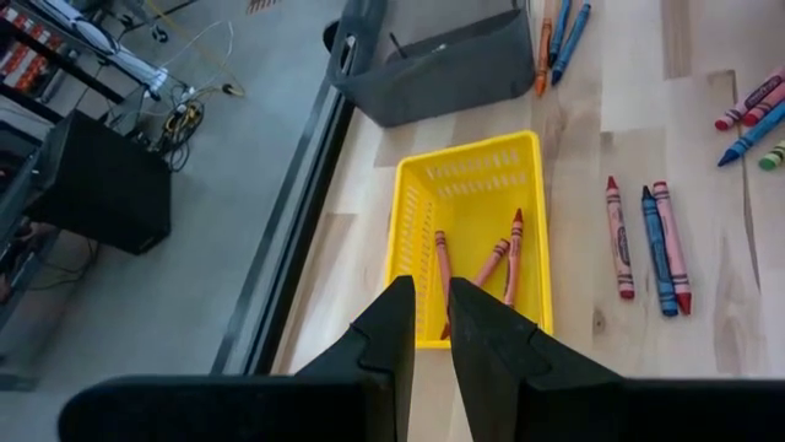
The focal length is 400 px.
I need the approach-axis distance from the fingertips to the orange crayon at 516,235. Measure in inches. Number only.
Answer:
7
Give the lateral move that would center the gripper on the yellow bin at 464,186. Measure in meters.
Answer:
right by 0.05
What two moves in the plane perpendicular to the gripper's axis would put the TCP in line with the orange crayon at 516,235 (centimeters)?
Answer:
right by 8, down by 6
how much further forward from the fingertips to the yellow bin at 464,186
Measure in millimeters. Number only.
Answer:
232
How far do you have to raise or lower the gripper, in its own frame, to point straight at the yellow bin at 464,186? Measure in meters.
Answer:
down by 0.03
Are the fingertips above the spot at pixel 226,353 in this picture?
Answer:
yes
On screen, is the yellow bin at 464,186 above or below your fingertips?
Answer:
above
